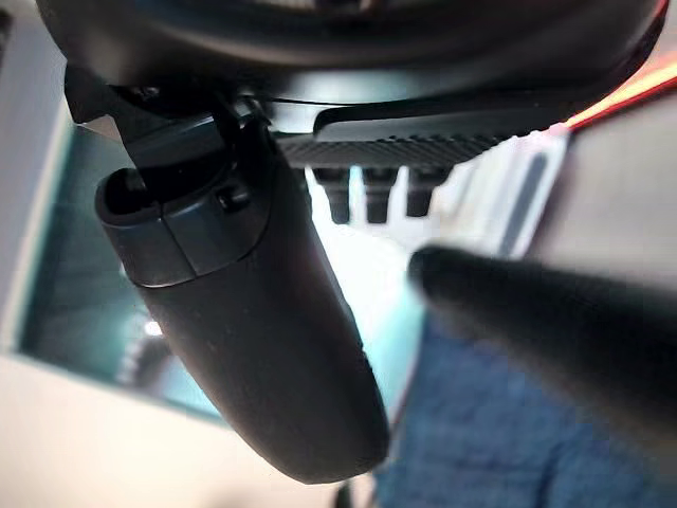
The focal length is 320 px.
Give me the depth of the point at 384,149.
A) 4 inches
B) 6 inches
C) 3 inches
C)
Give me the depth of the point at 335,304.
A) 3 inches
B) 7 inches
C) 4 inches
A)
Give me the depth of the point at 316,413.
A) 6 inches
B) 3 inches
B)
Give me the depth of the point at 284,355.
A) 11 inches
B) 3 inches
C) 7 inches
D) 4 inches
B)
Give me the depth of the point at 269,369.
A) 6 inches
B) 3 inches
B)
